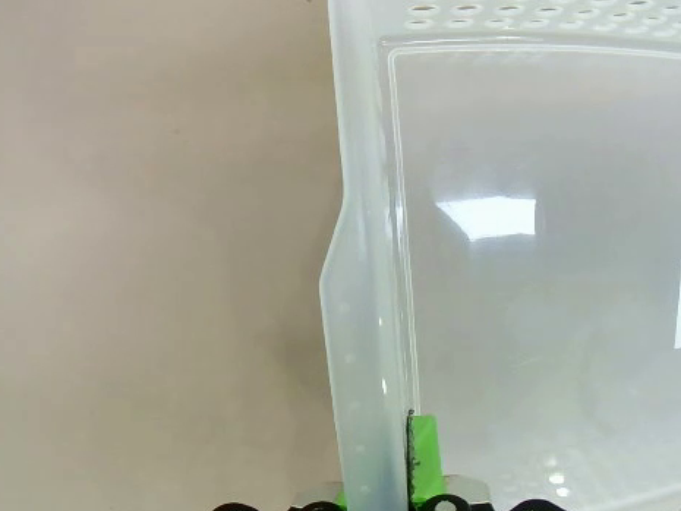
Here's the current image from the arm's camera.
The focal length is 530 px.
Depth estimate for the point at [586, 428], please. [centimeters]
About 20.6 centimetres.

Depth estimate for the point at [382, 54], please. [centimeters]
About 17.7 centimetres.

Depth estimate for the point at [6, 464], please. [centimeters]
About 24.5 centimetres.

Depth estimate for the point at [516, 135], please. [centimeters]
About 18.2 centimetres.

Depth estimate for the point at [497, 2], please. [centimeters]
About 13.4 centimetres.

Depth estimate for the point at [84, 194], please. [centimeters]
About 20.3 centimetres.

